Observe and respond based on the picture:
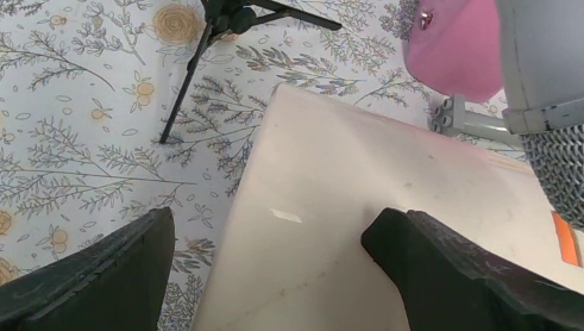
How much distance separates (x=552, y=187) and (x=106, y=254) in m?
0.10

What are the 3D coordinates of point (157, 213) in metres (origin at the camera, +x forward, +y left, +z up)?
(0.138, 0.036, -0.013)

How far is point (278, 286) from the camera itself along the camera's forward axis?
141 millimetres

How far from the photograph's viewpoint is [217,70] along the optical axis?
1.398 ft

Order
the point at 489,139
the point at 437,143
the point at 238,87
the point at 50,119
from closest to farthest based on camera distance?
the point at 437,143 → the point at 50,119 → the point at 238,87 → the point at 489,139

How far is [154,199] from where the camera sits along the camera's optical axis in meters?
0.39

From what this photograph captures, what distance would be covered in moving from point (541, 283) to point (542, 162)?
0.114 feet

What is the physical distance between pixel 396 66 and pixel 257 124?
0.14 metres

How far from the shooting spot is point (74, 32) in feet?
1.35

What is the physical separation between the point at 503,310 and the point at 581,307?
1.2 centimetres

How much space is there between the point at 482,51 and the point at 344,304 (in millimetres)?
326

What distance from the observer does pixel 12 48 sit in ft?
1.30

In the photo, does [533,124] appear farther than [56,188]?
No

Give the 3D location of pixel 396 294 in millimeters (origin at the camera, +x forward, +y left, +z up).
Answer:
(146, -30, -37)

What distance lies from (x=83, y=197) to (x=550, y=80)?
34.2cm

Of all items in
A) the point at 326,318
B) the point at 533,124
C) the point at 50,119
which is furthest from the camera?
the point at 50,119

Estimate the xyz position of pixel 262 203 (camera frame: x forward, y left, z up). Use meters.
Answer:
(0.152, 0.009, -0.011)

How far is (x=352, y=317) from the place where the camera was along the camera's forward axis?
0.464 ft

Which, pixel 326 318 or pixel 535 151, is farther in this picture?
pixel 326 318

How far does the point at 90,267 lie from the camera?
95 millimetres

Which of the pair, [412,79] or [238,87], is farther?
[412,79]

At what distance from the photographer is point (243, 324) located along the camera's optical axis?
13.6cm

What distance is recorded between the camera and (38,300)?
0.260 feet
